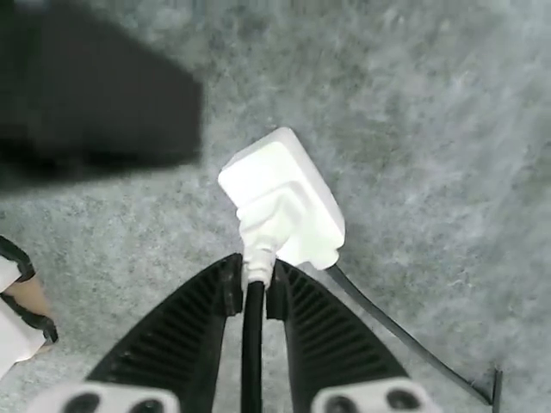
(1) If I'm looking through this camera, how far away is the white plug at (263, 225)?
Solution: The camera is 4.8 inches from the white plug at (263, 225).
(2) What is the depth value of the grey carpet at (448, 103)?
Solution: About 5.2 inches from the camera.
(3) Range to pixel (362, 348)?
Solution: That's 3.3 inches.
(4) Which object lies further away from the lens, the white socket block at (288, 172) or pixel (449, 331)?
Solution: Pixel (449, 331) is deeper.
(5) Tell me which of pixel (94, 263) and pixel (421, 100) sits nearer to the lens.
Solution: Pixel (421, 100) is nearer.
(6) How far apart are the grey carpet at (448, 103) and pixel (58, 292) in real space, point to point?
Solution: My estimate is 8.6 inches.
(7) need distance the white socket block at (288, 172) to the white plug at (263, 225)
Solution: I'd say 1.0 inches.
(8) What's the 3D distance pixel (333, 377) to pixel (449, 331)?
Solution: About 5.1 inches apart.
